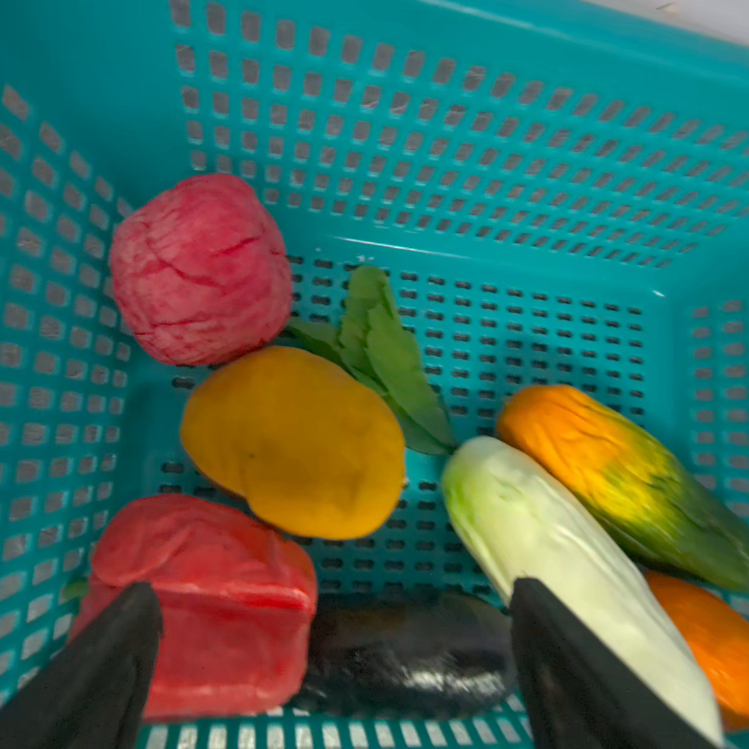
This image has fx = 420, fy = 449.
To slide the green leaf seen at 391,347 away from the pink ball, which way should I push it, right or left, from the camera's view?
right
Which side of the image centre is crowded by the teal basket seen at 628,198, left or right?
right
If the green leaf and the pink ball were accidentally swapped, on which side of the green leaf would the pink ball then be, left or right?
right
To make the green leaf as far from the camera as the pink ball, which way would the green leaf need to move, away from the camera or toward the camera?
toward the camera
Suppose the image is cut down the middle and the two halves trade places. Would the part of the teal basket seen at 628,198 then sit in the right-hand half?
no
